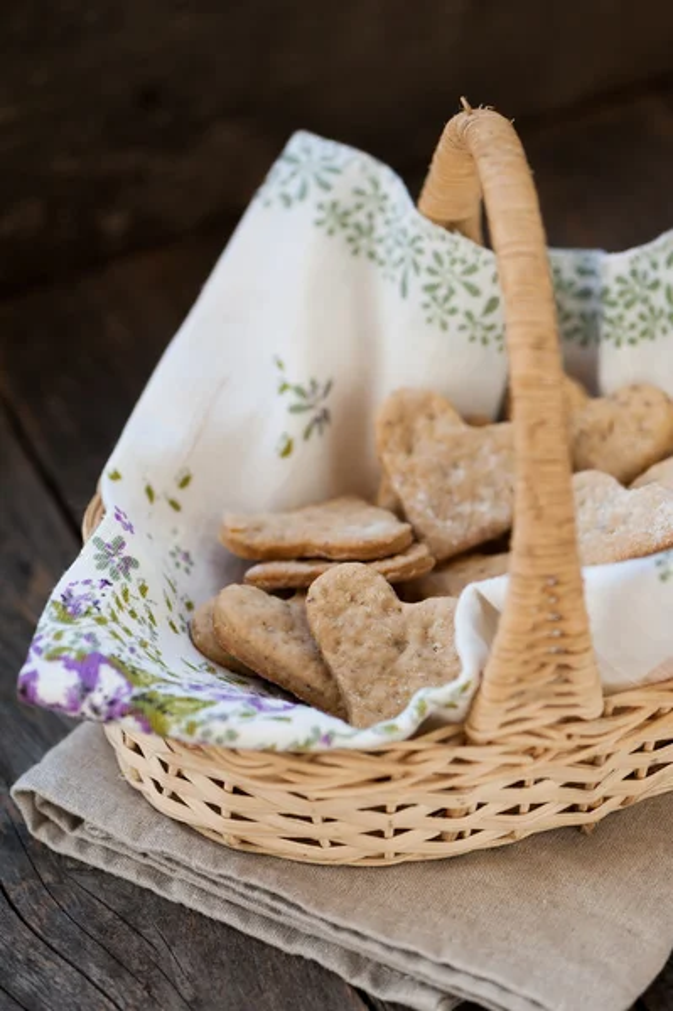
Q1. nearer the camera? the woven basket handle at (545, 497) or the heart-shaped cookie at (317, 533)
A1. The woven basket handle.

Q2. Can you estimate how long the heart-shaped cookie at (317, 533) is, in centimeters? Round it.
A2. 6 cm.

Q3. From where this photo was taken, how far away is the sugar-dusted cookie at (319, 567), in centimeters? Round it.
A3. 68 cm.

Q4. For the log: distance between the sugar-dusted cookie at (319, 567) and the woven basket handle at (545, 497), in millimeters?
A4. 126 mm.

